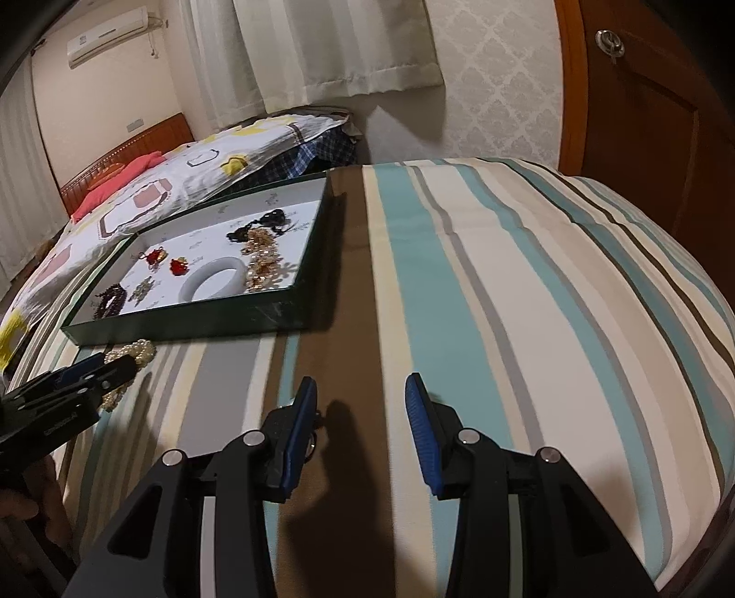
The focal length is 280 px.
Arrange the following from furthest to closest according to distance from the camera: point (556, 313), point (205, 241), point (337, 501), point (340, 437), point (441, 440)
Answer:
point (205, 241) → point (556, 313) → point (340, 437) → point (337, 501) → point (441, 440)

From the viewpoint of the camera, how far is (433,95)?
610 millimetres

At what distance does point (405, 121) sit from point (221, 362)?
897mm

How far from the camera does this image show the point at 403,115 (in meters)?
0.72

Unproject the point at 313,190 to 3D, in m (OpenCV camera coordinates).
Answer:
(-0.054, -0.148, 0.310)

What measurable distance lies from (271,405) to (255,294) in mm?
63

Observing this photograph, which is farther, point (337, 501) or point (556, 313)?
point (556, 313)

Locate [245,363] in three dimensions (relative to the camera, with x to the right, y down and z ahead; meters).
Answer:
(-0.071, 0.030, 0.166)

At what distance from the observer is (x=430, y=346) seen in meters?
0.15

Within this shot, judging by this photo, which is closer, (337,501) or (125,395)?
(337,501)

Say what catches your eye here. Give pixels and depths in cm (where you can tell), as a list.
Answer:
- wooden door [643, 115]
- pearls [136, 351]: 17.6 cm

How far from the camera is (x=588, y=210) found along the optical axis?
23.9 cm

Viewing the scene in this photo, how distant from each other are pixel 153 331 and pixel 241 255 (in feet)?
0.38

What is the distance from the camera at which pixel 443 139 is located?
27.61 inches

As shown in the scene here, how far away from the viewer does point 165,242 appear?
13.62 inches

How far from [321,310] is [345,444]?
92 mm

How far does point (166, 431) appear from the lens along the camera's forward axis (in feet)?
0.44

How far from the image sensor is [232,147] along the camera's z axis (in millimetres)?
737
